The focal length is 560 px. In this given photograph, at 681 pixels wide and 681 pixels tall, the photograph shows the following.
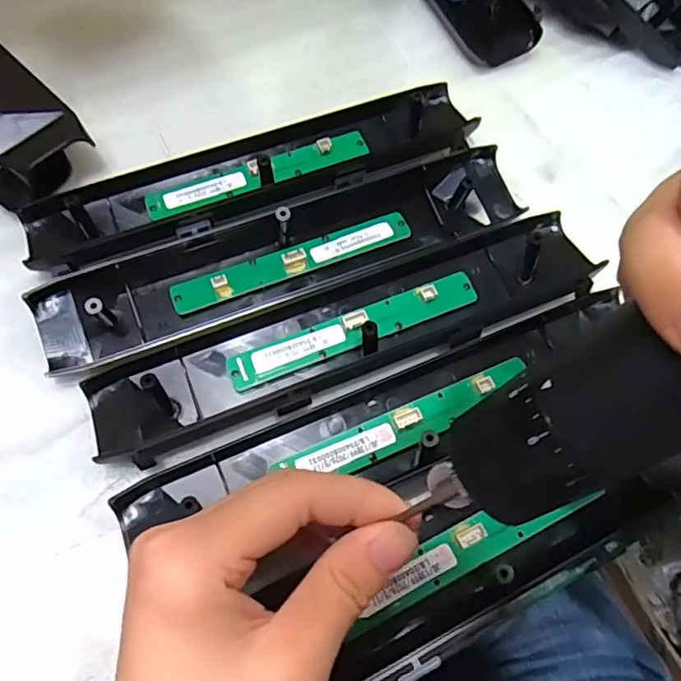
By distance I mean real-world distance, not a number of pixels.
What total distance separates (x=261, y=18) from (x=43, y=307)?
279mm

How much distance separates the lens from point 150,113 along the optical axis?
373mm

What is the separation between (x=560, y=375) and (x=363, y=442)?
5.87 inches

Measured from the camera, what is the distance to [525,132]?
0.37m

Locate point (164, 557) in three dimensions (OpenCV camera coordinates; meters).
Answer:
(-0.048, 0.059, 0.152)

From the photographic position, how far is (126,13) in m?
0.42

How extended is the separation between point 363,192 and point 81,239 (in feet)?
0.54

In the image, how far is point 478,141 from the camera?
0.36 meters

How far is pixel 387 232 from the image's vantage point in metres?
0.32

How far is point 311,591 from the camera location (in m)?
0.17

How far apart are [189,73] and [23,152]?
135mm

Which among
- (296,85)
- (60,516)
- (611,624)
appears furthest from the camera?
(611,624)

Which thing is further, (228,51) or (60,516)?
(228,51)

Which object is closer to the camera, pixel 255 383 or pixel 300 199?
pixel 255 383

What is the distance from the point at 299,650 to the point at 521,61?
39.7cm

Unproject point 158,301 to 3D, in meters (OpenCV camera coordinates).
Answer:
(-0.099, -0.021, 0.305)

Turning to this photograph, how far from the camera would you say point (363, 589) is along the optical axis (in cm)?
17.1

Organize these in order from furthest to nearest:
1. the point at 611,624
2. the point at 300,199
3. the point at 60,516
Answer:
1. the point at 611,624
2. the point at 300,199
3. the point at 60,516

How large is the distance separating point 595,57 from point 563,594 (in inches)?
16.32

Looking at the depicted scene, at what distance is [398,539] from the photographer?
177 mm

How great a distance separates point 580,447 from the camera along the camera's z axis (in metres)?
0.13

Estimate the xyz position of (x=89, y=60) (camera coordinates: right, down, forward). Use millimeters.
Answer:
(-176, -196, 391)

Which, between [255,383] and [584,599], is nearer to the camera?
[255,383]
